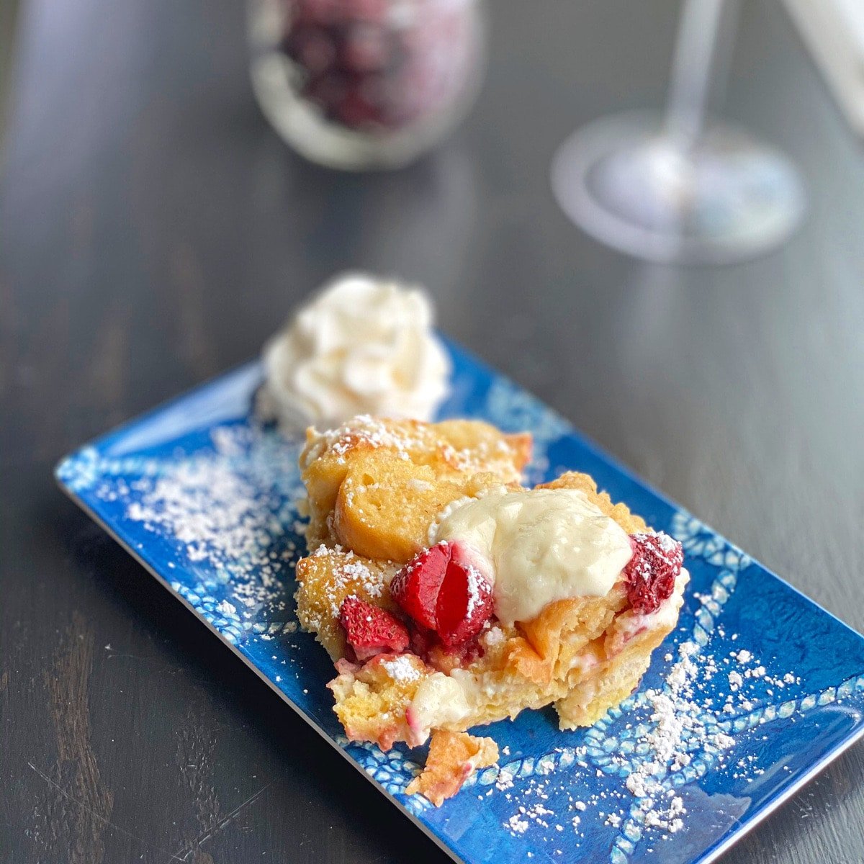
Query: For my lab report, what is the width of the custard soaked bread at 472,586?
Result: About 8.3 centimeters
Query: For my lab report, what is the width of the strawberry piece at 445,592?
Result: About 2.2 centimeters
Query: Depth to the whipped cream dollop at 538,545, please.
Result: About 41.5 centimeters
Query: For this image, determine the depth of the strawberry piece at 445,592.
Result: About 41.5 centimeters
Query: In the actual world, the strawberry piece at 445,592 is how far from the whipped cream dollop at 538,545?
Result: About 2.3 centimeters
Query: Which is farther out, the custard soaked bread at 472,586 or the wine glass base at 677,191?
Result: The wine glass base
